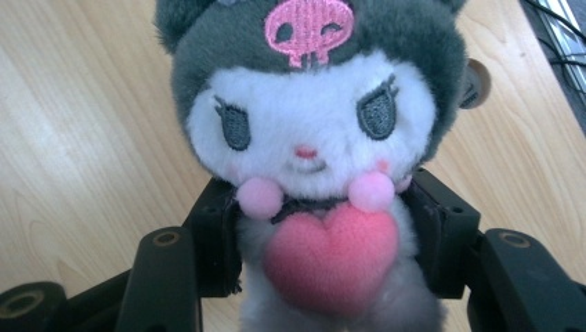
<question>Can you tell how far point (383, 208) is from the camera (centimetres)?</question>
<answer>I'd say 7.2 centimetres.</answer>
<question>Checking: how far is the small plush toy located at (311, 139) from my camera right now (centimetres)?</question>
<answer>The small plush toy located at (311, 139) sits about 6.7 centimetres away.</answer>
<question>I need to know which of point (137, 148) and point (430, 228) is farther from the camera.</question>
<answer>That would be point (137, 148).</answer>
<question>I'd like to know how much farther point (144, 210) is than point (254, 278) from where the camera is. Report lengths in centimetres.</question>
<answer>Point (144, 210) sits 19.5 centimetres further back.</answer>
<question>How far off is point (360, 199) from whoever took this picture (centimetres)?</question>
<answer>The depth is 7.0 centimetres.</answer>
<question>Estimate depth: point (159, 194). Report lengths in centimetres.</question>
<answer>It's about 27.4 centimetres away.</answer>
<question>Give me the direct distance from the small plush toy located at (311, 139) to point (159, 194). Report lengths in centimetres.</question>
<answer>24.4 centimetres or so.</answer>
